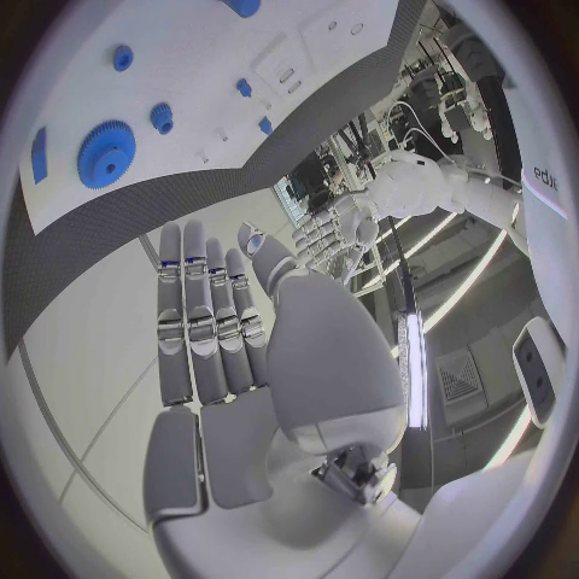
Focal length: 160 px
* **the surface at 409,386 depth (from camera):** 457 mm
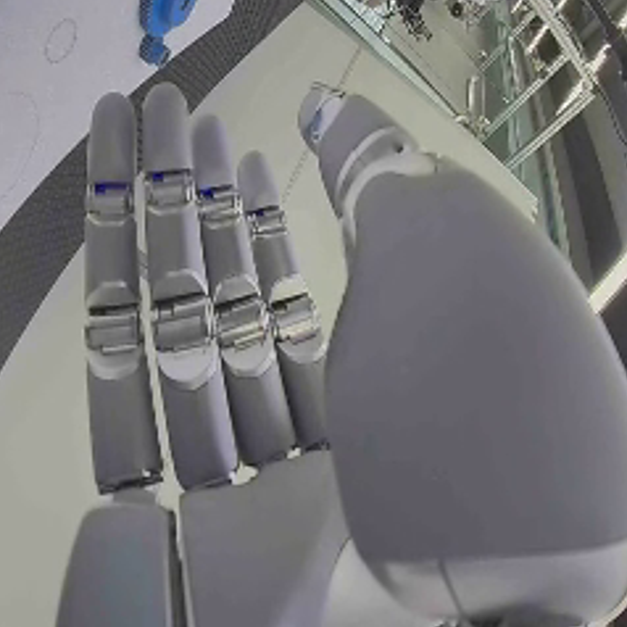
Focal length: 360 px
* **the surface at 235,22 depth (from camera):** 417 mm
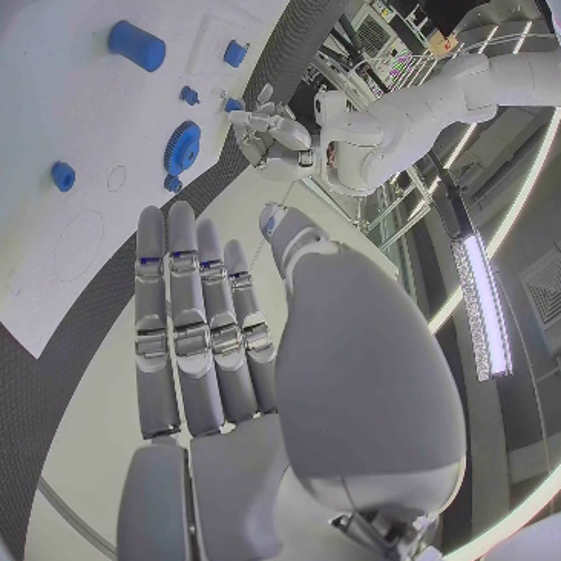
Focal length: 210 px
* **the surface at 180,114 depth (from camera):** 201 mm
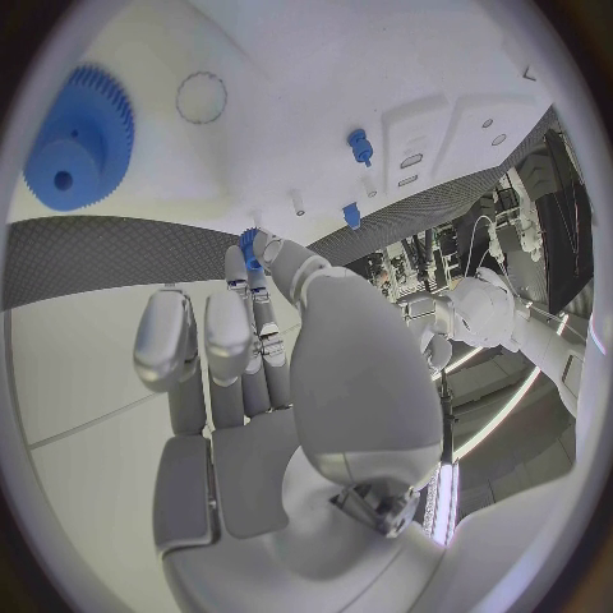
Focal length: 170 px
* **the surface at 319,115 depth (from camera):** 80 mm
